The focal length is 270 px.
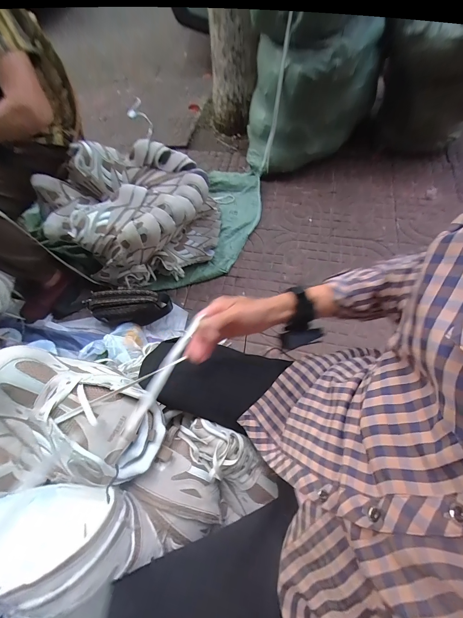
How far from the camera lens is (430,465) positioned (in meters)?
0.20

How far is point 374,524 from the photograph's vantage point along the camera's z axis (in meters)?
0.21

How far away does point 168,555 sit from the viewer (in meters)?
0.39

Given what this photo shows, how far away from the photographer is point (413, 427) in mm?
221

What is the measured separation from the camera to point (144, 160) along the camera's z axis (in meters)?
0.82

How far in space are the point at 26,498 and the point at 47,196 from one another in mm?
757

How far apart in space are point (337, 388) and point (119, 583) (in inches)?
15.07

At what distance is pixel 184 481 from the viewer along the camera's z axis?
41.5cm

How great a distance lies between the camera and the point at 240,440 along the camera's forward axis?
1.440ft

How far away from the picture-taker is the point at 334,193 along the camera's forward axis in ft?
3.73

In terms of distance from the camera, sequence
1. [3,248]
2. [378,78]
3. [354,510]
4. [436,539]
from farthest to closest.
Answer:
[378,78] → [3,248] → [354,510] → [436,539]

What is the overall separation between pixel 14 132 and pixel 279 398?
0.89 metres

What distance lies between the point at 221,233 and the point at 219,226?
0.03 metres

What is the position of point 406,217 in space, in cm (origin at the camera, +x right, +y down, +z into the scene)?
(67.0, -35.1, 103.2)

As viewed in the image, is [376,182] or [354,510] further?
[376,182]

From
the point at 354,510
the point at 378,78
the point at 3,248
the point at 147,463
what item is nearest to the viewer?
the point at 354,510

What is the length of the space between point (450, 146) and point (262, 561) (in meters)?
1.47

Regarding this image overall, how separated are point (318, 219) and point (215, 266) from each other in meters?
0.46

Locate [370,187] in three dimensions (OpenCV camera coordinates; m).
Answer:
(0.573, -0.501, 1.116)

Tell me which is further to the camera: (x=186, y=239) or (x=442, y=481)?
(x=186, y=239)

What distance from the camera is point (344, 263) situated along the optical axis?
100.3 cm

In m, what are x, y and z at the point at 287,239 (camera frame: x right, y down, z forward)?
(0.222, -0.276, 1.065)

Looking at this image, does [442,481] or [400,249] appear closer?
[442,481]
